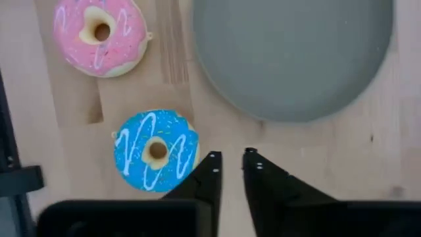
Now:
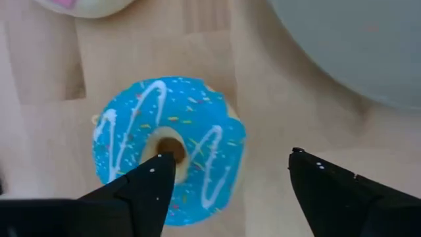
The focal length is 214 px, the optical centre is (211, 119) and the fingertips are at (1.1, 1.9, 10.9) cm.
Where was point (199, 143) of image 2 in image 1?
[174, 144]
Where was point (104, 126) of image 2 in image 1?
[122, 138]
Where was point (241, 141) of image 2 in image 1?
[196, 142]
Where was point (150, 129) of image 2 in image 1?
[148, 138]
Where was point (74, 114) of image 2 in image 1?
[95, 132]
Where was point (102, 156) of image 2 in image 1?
[121, 154]
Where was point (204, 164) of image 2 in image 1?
[177, 154]
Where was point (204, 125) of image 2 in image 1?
[176, 134]
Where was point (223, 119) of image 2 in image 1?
[186, 131]
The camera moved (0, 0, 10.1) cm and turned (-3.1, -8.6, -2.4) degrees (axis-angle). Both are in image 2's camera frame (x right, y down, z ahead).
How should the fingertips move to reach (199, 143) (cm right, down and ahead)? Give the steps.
Match in image 1: (174, 144)
Lens distortion: small
Corrected for the turn = (174, 144) rotated by (3.1, 8.6, 2.4) degrees = (206, 131)
Disparity in y = 131 − 143 = -12 px
Pixels from centre = 131 − 119 = 12 px
Depth = (focal length × move down − pixels from centre × move ahead) / disparity = (214 × 0 − 12 × 10.1) / (-12) = (0 − 121.2) / (-12) = -121.2 / (-12) = 10.1 cm
Right of the camera = (x − centre x) × depth / focal length = (199 − 211) × 10.1 / 214 = -0.6 cm
Down from the camera = (y − centre y) × depth / focal length = (143 − 119) × 10.1 / 214 = 1.1 cm
Offset = (right, down, depth) − fingertips = (-0.6, 1.1, 10.1) − (1.1, 1.9, 10.9) = (-1.7, -0.8, -0.8) cm
Would closing now pinch that exact spot? yes
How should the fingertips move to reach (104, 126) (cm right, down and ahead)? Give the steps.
Match in image 1: (122, 138)
Lens distortion: small
Corrected for the turn = (122, 138) rotated by (3.1, 8.6, 2.4) degrees = (157, 123)
Disparity in x = 157 − 104 = 53 px
Pixels from centre = 157 − 211 = -54 px
Depth = (focal length × move right − pixels from centre × move ahead) / disparity = (214 × 0 − (-54) × 10.1) / 53 = (0 − (-545.4)) / 53 = 545.4 / 53 = 10.3 cm
Right of the camera = (x − centre x) × depth / focal length = (104 − 211) × 10.3 / 214 = -5.2 cm
Down from the camera = (y − centre y) × depth / focal length = (126 − 119) × 10.3 / 214 = 0.3 cm
Offset = (right, down, depth) − fingertips = (-5.2, 0.3, 10.3) − (1.1, 1.9, 10.9) = (-6.3, -1.6, -0.6) cm
Would closing now pinch that exact spot? no
